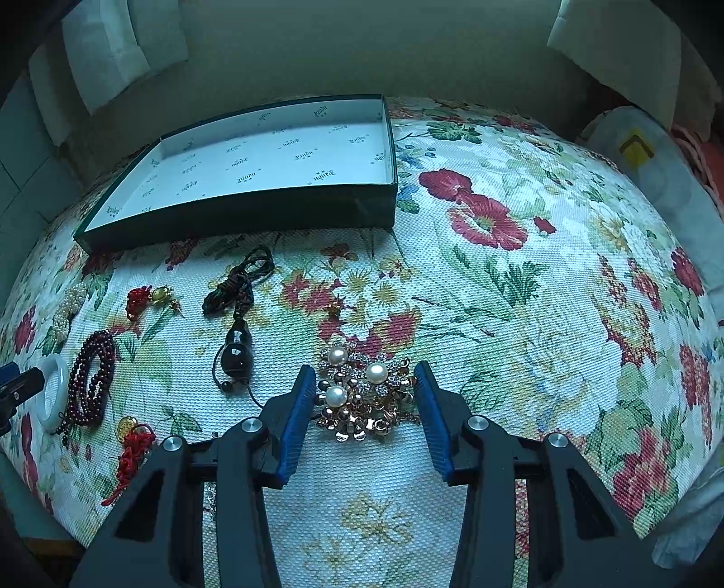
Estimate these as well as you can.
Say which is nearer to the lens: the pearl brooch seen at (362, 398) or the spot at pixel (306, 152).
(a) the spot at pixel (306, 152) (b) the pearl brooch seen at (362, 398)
b

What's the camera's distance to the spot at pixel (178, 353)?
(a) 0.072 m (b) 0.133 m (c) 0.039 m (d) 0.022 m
b

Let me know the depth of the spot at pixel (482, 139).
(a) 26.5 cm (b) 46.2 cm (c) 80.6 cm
a

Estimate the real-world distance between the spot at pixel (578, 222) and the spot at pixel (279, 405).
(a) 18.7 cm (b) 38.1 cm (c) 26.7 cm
c

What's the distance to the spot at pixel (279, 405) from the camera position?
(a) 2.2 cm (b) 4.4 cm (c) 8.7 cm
c

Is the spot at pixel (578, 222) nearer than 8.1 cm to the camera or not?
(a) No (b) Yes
a

